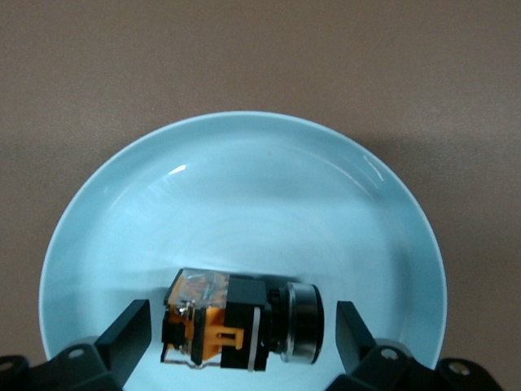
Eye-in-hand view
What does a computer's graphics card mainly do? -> It renders images and video for output to a display.
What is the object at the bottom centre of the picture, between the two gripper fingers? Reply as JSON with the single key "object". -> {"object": "push-button switch"}
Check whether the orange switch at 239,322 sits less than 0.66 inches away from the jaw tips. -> no
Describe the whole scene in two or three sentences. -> A round, glossy light blue plate sits on a plain brown surface. Near its lower edge lies an electrical push-button switch with a black body, orange parts, a clear cover and a silver ring. Two black gripper fingers reach in from the bottom left and bottom right corners.
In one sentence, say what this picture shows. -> A black push-button switch with orange parts lies on a light blue plate, with two black gripper fingers on either side of it.
